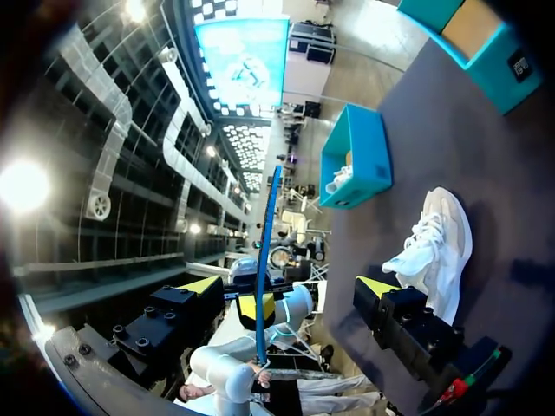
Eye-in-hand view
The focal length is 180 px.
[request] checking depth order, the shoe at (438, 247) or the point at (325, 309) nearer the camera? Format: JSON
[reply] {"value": "shoe at (438, 247)"}
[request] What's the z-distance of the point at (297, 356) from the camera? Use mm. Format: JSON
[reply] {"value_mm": 2513}
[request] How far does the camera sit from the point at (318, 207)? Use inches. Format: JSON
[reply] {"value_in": 175.9}
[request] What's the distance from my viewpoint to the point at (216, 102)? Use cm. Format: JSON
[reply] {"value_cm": 543.9}
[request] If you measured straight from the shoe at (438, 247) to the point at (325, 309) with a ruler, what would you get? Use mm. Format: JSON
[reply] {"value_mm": 889}
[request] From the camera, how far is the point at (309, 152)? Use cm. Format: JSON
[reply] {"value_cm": 561.0}
